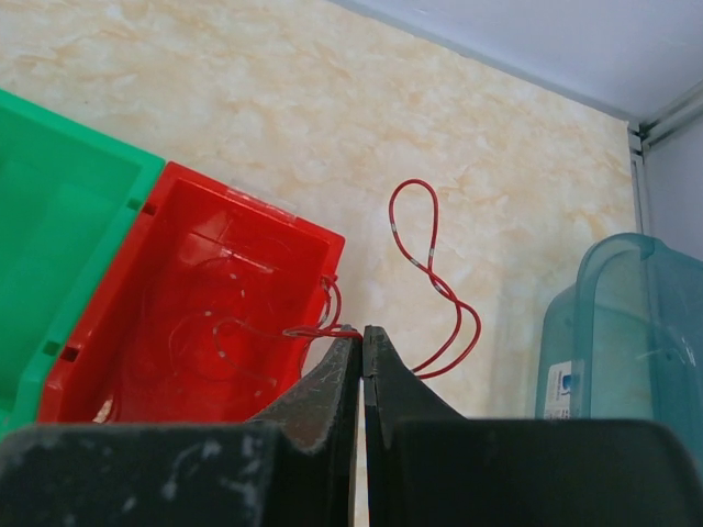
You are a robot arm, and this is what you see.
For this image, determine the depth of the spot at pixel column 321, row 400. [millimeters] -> 86 millimeters
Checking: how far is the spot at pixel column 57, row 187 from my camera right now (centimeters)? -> 34.3 centimeters
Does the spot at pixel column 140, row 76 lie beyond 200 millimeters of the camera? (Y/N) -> Y
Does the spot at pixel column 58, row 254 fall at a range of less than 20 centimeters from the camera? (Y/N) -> N
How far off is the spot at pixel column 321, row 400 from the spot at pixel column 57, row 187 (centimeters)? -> 33.5 centimeters
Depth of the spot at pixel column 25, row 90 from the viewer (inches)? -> 14.2 inches
